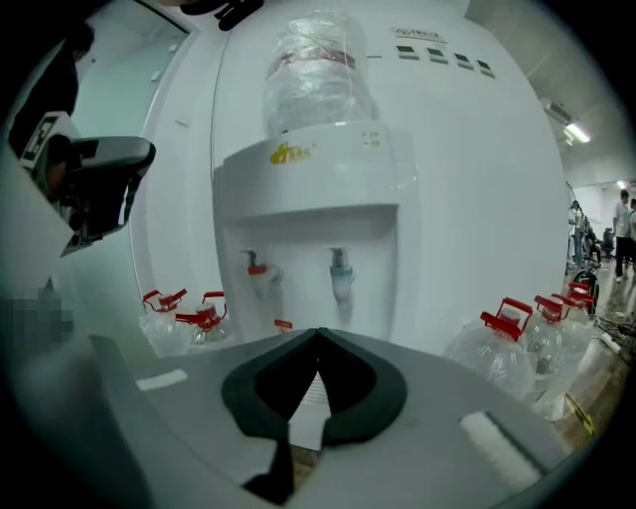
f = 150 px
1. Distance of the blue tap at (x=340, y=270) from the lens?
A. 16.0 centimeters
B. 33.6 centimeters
A.
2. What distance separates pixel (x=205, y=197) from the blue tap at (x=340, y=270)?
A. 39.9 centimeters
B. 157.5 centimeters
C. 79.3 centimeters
C.
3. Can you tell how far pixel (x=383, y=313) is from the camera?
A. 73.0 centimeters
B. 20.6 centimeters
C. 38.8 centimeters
B.
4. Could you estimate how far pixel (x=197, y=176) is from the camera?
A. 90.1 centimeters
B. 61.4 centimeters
B.
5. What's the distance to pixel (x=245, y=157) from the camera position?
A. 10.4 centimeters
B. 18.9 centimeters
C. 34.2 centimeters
B.
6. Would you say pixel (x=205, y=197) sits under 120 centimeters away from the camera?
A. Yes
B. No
A.
